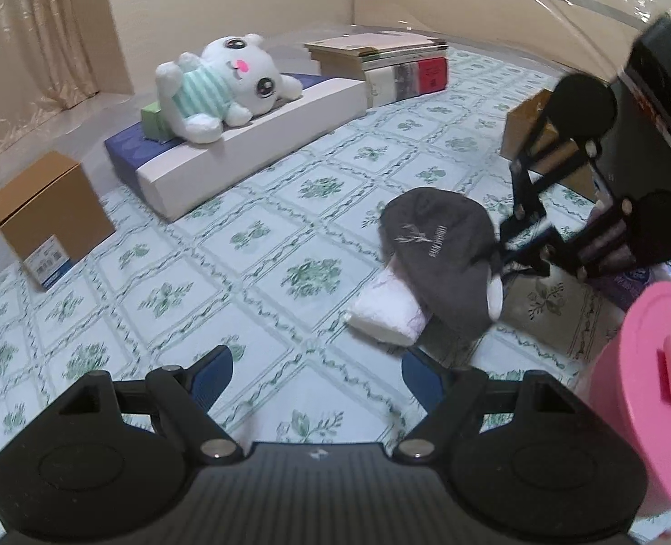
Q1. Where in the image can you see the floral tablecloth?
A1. (236, 272)

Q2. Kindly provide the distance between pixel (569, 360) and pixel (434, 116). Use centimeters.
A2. 42.3 cm.

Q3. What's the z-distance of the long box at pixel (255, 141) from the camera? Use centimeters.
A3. 37.7 cm.

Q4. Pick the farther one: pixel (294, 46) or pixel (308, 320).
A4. Pixel (294, 46).

